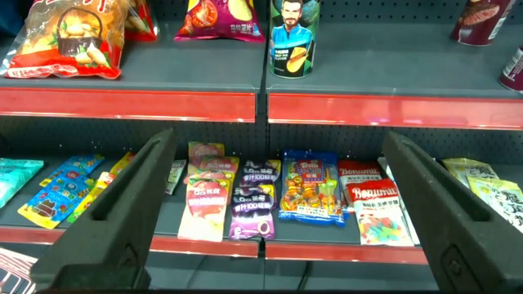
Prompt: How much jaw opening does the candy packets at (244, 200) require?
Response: ~9.9 centimeters

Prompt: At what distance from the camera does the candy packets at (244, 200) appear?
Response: ~71.5 centimeters

